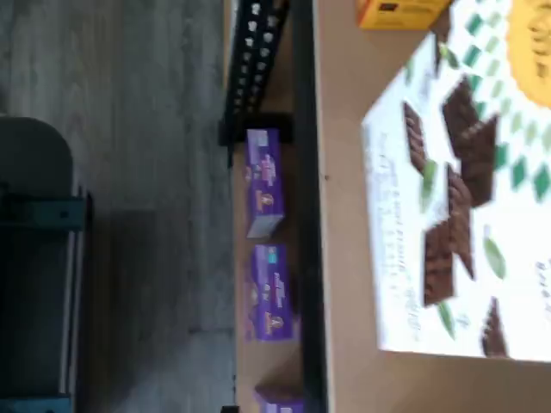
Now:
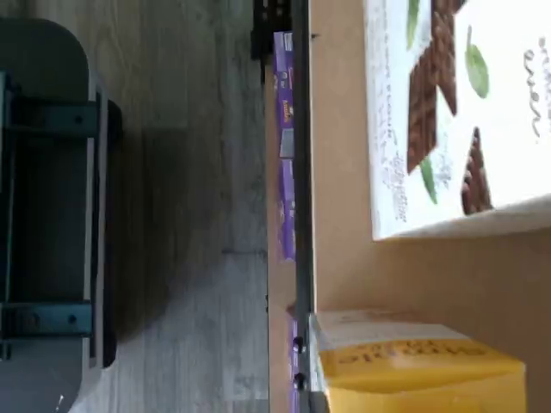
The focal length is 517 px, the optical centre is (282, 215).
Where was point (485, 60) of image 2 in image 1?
[502, 254]
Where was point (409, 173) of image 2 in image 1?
[425, 307]
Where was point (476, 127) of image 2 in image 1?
[494, 297]
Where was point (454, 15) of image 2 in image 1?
[471, 209]
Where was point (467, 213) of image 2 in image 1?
[486, 355]
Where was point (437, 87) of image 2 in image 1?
[454, 253]
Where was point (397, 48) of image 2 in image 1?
[409, 207]
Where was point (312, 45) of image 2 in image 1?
[325, 183]
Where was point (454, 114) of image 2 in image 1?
[472, 279]
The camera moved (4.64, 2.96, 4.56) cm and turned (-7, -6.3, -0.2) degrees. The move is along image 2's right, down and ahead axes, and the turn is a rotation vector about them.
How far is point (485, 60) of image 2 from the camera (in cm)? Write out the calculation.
In image 1: (502, 254)
Lens distortion: small
With the camera's turn undone = (502, 254) rotated by (7, 6.3, 0.2) degrees = (572, 192)
Disparity in y = 192 - 60 = 132 px
Pixels from centre = 192 - 215 = -23 px
Depth = (focal length * move down - pixels from centre * move ahead) / disparity = (517 * 2.96 - (-23) * 4.56) / 132 = (1530.32 - (-104.88)) / 132 = 1635.2 / 132 = 12.4 cm
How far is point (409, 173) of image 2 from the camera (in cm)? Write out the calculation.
In image 1: (425, 307)
Lens distortion: small
With the camera's turn undone = (425, 307) rotated by (7, 6.3, 0.2) degrees = (486, 246)
Disparity in x = 486 - 409 = 77 px
Pixels from centre = 486 - 282 = 204 px
Depth = (focal length * move right - pixels from centre * move ahead) / disparity = (517 * 4.64 - 204 * 4.56) / 77 = (2398.88 - 930.24) / 77 = 1468.64 / 77 = 19.1 cm
